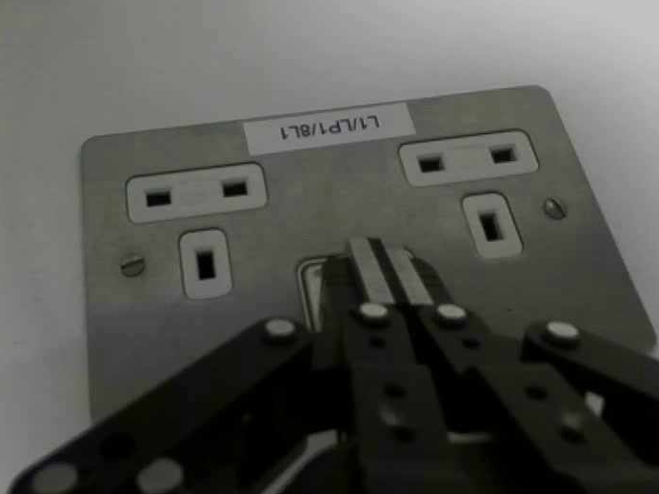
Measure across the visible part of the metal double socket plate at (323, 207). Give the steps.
Real size ~ 14.8 cm
Edge pixels: (83, 280), (603, 216)
Apparent size = sqrt((603 - 83)**2 + (280 - 216)**2) = 524 px
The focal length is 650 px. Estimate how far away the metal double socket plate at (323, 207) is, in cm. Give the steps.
Depth = focal length * real size / apparent size = 650 * 14.8 / 524 = 18.4 cm
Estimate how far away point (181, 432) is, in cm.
9.3
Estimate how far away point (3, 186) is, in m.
0.191
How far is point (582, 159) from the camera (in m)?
0.195
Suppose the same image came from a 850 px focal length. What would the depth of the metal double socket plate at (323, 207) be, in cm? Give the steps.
Depth = focal length * real size / apparent size = 850 * 14.8 / 524 = 24.0 cm
